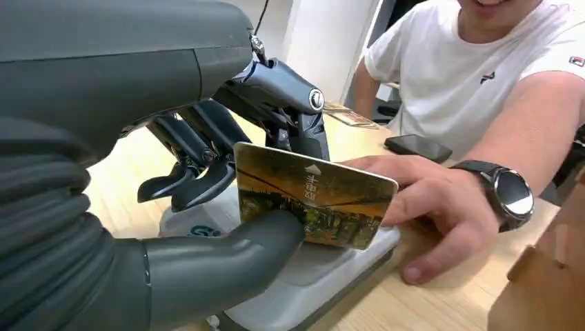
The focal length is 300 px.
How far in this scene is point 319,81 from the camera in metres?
0.575

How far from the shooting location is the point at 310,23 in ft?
1.625

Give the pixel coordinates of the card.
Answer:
[314, 199]

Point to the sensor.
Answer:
[311, 276]

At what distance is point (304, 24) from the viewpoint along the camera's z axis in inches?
19.30

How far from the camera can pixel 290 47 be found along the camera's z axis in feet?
1.625
